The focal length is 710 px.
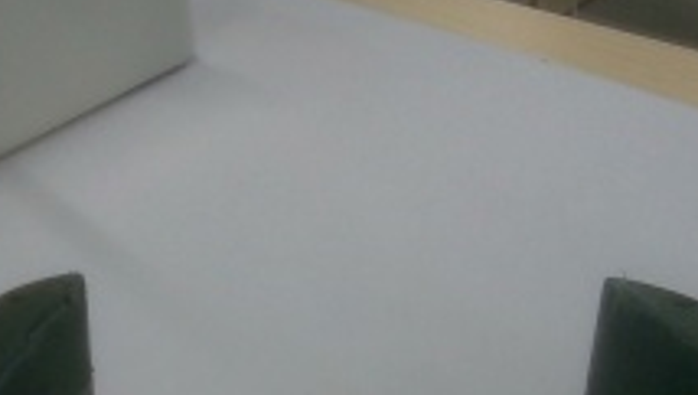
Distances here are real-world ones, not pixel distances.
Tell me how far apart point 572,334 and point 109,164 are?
245mm

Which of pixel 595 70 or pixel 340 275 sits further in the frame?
pixel 595 70

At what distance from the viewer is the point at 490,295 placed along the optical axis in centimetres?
28.4

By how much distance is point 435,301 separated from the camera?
284mm

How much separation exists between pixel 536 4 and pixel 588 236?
5.701 ft

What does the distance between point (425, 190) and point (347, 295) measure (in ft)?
0.248

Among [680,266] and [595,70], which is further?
[595,70]

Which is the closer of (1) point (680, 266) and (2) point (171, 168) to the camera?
(1) point (680, 266)

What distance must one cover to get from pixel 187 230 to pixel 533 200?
157mm

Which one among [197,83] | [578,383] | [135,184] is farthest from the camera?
[197,83]

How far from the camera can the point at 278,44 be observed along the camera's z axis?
469mm

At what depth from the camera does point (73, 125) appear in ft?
1.334

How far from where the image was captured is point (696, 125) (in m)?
0.366

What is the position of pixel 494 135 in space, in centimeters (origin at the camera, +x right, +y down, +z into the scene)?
(7.2, -3.0, 37.3)

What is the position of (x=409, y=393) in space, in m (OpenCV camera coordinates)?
(0.021, 0.069, 0.249)

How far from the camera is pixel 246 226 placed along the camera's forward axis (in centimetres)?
32.6

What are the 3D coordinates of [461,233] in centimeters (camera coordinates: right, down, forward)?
(4.8, 1.6, 31.5)

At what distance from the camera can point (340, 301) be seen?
0.939 ft

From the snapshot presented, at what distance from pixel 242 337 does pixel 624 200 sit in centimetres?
17.8

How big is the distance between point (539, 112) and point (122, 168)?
0.220 m

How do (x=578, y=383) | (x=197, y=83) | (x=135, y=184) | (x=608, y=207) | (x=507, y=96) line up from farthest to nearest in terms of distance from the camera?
1. (x=197, y=83)
2. (x=507, y=96)
3. (x=135, y=184)
4. (x=608, y=207)
5. (x=578, y=383)

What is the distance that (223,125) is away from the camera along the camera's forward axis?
39.5 cm

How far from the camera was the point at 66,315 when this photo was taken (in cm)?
8.3
